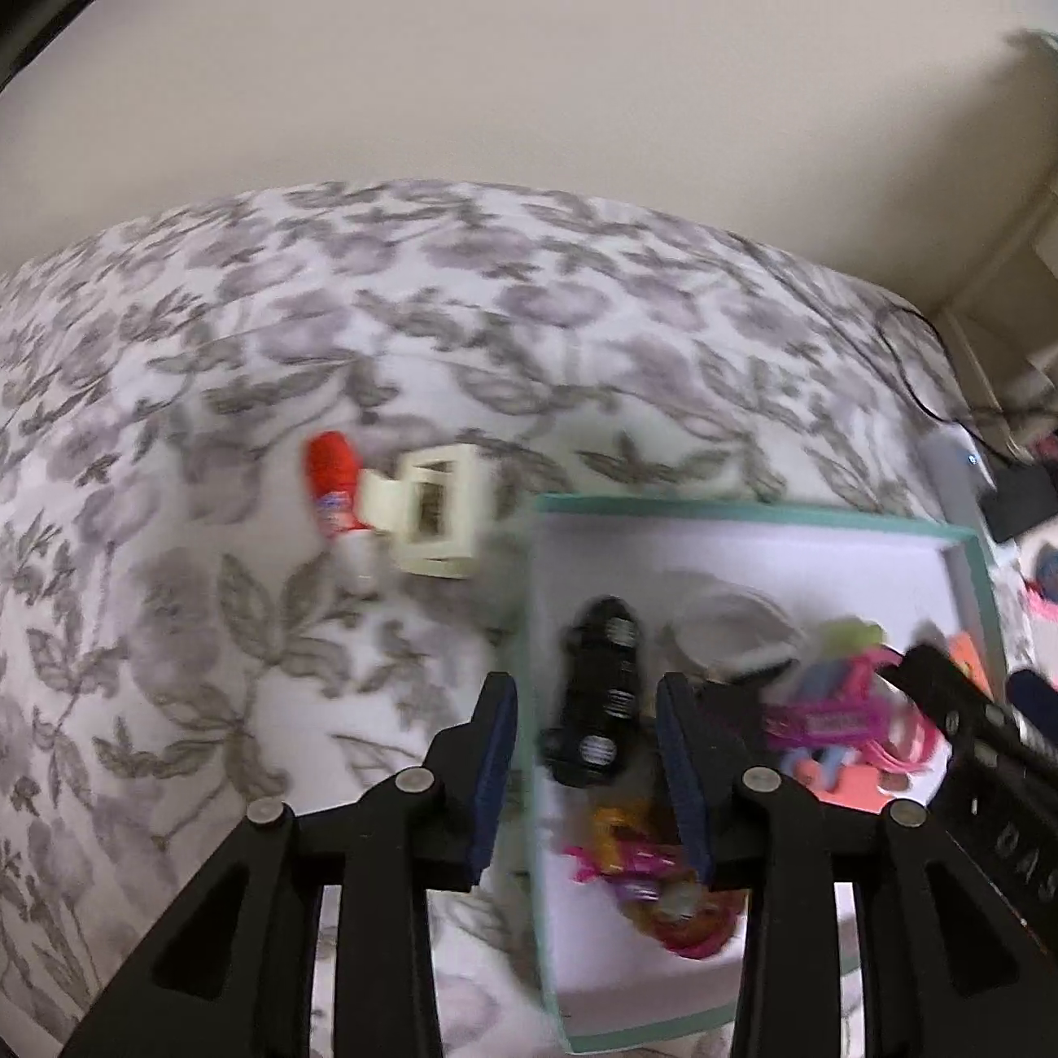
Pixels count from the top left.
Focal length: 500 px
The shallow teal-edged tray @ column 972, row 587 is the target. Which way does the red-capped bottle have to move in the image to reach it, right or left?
right
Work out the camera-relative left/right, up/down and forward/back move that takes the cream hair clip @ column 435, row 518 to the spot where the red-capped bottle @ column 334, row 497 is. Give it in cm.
4.5 left / 0.9 up / 0.4 back
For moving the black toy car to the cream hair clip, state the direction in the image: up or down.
up
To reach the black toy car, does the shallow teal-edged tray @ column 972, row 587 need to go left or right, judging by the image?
left
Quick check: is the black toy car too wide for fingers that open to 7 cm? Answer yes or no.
no
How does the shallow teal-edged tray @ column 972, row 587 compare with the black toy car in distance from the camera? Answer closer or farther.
farther
